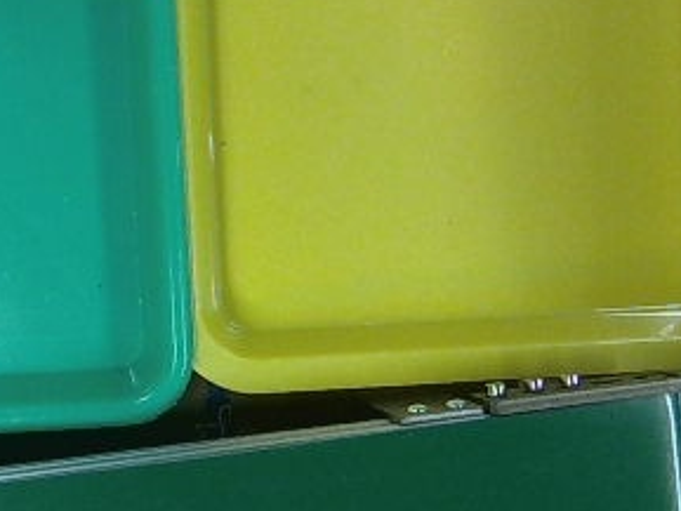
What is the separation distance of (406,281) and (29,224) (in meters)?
0.164

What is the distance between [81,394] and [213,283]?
0.235ft

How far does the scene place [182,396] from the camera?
465 mm

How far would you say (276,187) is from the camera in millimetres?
469

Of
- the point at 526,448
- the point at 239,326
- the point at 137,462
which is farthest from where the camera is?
the point at 239,326

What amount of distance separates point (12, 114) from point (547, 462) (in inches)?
10.11

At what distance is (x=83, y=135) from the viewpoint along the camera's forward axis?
1.483 ft

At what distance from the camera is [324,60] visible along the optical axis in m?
0.473

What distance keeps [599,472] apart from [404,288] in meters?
0.111

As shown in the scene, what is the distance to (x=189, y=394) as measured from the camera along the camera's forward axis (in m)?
0.465

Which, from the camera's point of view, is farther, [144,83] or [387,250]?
[387,250]

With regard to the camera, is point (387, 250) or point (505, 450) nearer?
point (505, 450)

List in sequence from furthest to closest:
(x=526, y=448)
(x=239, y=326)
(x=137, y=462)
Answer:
(x=239, y=326), (x=526, y=448), (x=137, y=462)

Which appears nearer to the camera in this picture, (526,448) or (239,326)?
(526,448)

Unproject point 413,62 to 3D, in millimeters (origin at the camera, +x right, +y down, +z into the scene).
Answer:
(30, -82, 481)

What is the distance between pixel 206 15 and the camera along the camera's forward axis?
0.454 m

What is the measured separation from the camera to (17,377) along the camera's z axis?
0.443 m

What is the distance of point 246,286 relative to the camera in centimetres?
46.7

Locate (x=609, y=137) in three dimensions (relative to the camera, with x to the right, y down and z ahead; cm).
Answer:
(11.5, -5.0, 49.6)

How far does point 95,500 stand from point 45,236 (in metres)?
0.118

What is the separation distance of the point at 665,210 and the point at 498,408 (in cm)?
13.7

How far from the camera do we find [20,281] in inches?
17.60

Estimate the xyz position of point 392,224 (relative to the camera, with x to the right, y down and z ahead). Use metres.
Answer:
(0.022, -0.013, 0.479)
